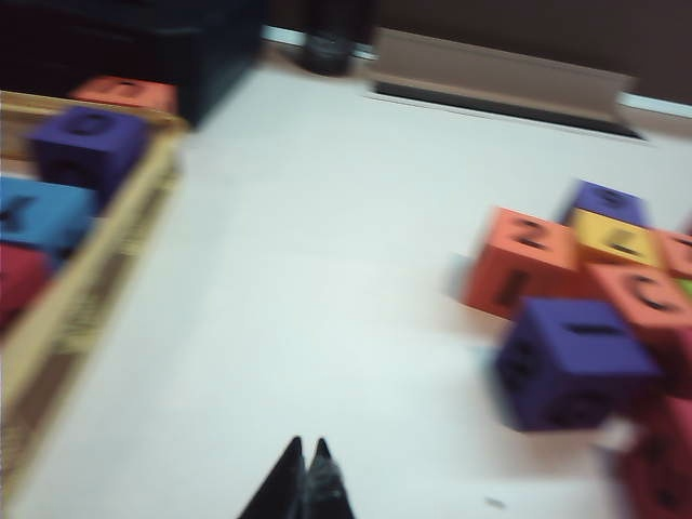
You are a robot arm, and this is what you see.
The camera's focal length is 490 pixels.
- Tell me if the purple block at pixel <573, 364> is wider than 100 mm.
Options: No | Yes
- No
- What does the orange block at pixel <527, 258> measure across?
Options: 53 mm | 34 mm
- 53 mm
- Not the pixel distance, the real one: how far is the purple cube at pixel <621, 205> from the purple block at pixel <573, 364>?
Options: 88 mm | 193 mm | 420 mm | 916 mm
- 193 mm
- Guess how far the purple block at pixel <573, 364> is from the lens.
Options: 109 mm | 225 mm
- 225 mm
- At what distance from the camera does the orange block at pixel <527, 258> appear?
Options: 291 mm | 202 mm
- 291 mm
